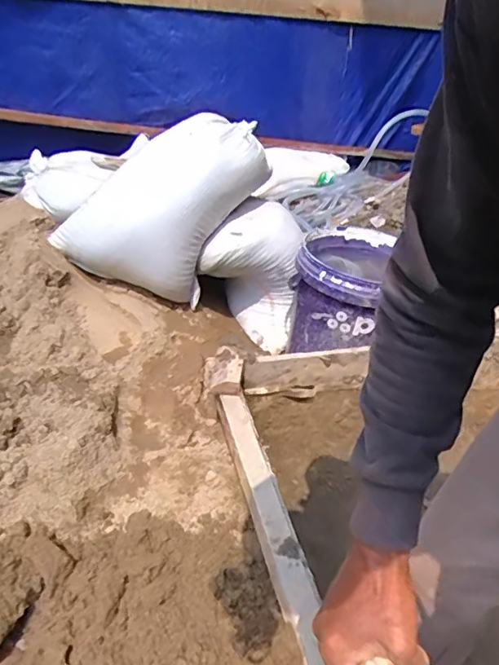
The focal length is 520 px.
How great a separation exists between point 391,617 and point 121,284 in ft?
3.47

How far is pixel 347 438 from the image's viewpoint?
1.23 meters

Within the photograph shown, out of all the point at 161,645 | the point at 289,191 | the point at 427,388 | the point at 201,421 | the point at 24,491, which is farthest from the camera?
the point at 289,191

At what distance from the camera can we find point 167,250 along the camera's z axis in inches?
46.03

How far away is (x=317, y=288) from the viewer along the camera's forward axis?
1.12 metres

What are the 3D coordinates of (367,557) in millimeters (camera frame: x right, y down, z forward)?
(94, 179, 412)

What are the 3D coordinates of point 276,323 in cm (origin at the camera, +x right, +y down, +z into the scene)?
(7.5, -2.4, 142.7)

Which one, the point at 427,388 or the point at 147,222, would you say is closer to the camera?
the point at 427,388

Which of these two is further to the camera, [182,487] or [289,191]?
[289,191]

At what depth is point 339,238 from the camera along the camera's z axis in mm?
1296

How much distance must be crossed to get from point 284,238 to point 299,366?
1.242 feet

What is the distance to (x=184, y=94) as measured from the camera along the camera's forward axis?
2.15 m

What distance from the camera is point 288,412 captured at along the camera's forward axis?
1152 mm

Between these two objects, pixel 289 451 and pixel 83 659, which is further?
pixel 289 451

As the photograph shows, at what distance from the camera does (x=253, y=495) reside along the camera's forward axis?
78.6cm

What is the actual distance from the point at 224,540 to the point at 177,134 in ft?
2.90

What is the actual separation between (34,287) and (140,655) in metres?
0.79

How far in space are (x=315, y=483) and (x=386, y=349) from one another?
81.7cm

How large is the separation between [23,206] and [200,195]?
1.678 feet

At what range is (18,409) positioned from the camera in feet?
3.31

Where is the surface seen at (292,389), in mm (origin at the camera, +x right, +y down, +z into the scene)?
(92, 121, 1112)

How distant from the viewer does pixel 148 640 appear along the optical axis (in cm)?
65.2

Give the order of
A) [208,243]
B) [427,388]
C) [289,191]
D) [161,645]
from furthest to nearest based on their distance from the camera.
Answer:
[289,191]
[208,243]
[161,645]
[427,388]
